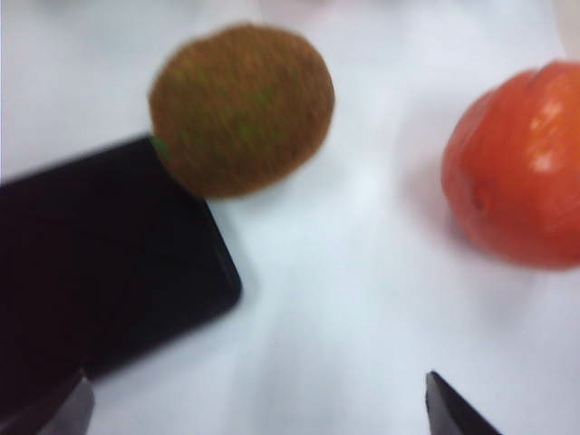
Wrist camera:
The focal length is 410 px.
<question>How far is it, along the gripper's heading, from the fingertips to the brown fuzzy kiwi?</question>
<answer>6.7 cm</answer>
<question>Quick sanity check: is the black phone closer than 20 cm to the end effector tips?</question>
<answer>Yes</answer>
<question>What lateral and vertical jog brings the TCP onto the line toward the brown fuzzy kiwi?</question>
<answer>Left: 0.9 cm; up: 4.5 cm</answer>
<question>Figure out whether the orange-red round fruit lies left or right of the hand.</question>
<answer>Right</answer>
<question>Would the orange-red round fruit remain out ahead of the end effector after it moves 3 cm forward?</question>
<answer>Yes</answer>
